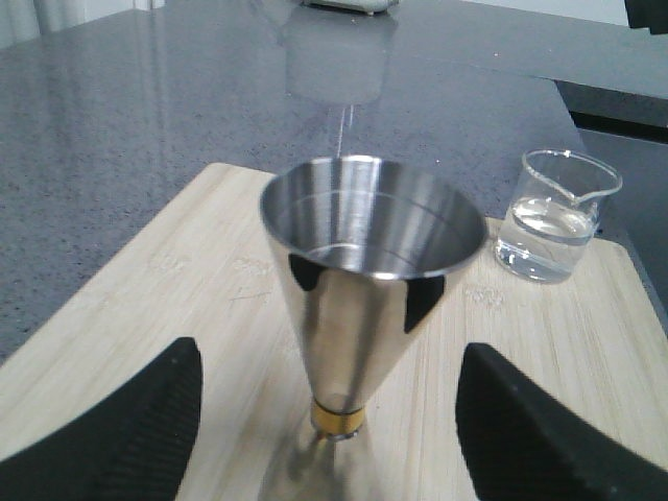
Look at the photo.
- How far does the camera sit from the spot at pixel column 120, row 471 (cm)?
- roughly 7.1 cm
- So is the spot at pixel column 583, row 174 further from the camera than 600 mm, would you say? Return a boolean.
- false
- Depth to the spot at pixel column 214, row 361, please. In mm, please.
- roughly 214 mm
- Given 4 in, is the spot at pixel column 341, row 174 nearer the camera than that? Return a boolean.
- false
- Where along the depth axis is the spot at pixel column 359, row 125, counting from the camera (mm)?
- roughly 496 mm
